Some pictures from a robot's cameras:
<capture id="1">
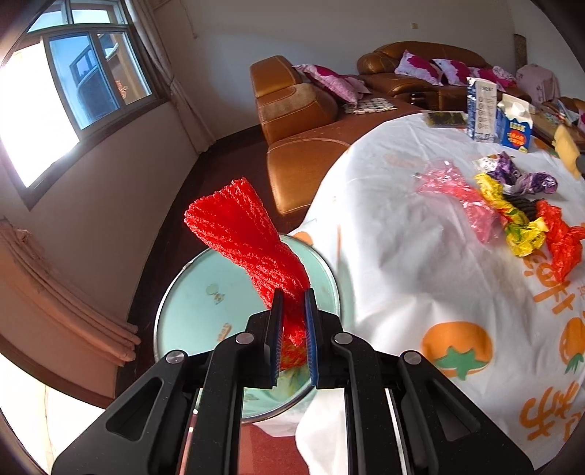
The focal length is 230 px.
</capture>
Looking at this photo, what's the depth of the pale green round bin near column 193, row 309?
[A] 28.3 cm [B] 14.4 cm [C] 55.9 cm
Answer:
A
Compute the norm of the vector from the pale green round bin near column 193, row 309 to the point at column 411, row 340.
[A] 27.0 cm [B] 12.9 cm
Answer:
A
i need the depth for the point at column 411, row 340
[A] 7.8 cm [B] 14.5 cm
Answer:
B
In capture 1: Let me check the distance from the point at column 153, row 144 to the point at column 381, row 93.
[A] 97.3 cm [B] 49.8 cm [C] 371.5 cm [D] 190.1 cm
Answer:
D
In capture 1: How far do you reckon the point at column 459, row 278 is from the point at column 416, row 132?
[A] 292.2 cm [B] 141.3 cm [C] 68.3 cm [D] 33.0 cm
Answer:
D
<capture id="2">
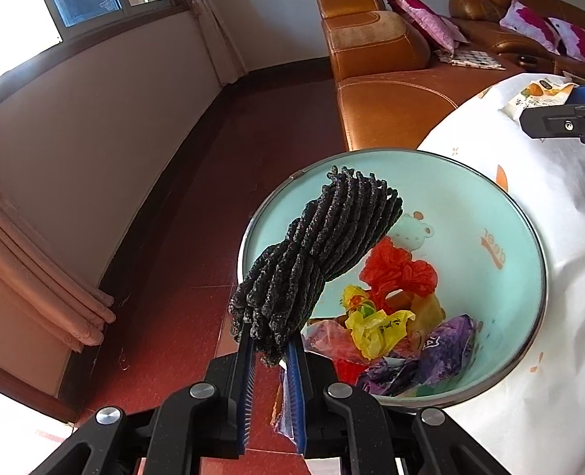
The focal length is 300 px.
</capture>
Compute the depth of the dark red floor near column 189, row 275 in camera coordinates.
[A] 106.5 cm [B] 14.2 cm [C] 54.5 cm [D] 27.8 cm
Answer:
A
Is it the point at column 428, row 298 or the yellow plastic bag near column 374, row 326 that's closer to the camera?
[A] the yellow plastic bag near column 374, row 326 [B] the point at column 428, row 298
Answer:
A
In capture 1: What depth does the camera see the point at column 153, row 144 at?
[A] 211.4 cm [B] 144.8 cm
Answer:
B
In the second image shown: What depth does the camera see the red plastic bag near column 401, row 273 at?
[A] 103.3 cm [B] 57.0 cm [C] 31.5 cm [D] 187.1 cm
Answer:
C
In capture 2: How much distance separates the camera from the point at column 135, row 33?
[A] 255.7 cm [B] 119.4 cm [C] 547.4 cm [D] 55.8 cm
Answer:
B
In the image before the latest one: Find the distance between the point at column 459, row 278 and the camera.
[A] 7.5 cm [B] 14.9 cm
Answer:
B
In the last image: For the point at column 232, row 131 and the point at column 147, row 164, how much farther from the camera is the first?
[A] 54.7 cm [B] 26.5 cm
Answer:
A
